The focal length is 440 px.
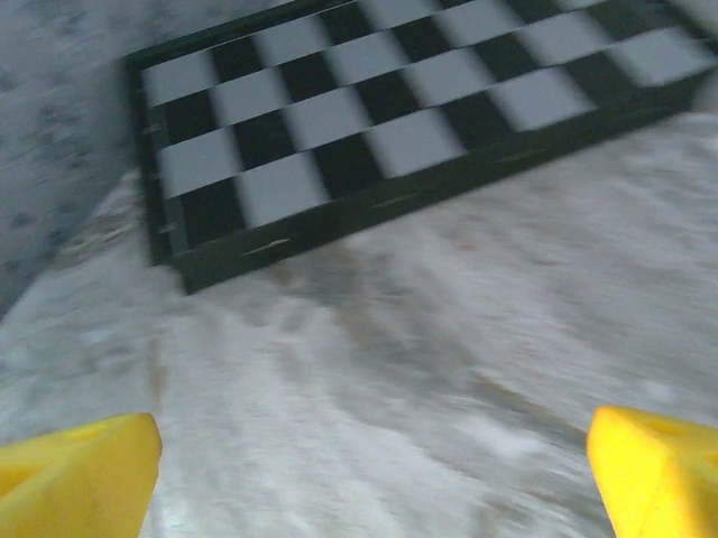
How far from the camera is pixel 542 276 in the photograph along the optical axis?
24.9 cm

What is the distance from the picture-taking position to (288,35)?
1.005 ft

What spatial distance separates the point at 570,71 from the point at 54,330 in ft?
1.156

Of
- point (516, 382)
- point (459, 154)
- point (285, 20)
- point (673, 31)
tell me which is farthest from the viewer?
point (285, 20)

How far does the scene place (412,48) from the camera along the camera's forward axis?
0.288 m

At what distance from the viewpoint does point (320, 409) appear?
0.229 metres

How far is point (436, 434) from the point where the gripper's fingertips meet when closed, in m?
0.138

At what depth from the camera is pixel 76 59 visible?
0.278 meters

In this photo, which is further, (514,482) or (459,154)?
(459,154)

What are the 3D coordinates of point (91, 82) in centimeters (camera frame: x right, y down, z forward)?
(-18.2, -12.5, 29.1)

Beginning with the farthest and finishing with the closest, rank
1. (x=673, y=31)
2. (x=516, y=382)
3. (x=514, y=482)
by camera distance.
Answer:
(x=673, y=31), (x=516, y=382), (x=514, y=482)

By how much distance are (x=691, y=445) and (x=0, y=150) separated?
0.342m

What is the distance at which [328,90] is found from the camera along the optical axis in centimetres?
27.8

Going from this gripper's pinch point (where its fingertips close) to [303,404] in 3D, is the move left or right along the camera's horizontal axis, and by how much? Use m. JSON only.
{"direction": "left", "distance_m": 0.033}

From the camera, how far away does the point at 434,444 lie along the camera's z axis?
0.216 m

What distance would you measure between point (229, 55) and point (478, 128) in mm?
181

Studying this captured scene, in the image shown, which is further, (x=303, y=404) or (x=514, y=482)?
(x=303, y=404)

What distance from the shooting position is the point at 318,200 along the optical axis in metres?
0.241

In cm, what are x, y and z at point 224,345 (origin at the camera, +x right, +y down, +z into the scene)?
(-8.0, 4.4, 25.1)

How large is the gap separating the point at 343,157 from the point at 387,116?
3.9 centimetres

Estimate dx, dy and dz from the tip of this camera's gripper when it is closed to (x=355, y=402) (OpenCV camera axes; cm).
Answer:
(-0.6, 3.4, 13.6)

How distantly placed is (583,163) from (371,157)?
14.1 centimetres

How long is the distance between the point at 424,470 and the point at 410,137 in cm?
17.8

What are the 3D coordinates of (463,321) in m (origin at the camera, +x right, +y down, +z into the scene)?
(0.055, 0.028, 0.243)

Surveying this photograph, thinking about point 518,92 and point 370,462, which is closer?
point 370,462

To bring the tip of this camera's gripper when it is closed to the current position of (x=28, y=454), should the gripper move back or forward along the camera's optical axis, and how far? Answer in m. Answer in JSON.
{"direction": "back", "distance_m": 0.021}

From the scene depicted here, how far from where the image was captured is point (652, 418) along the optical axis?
0.269 ft
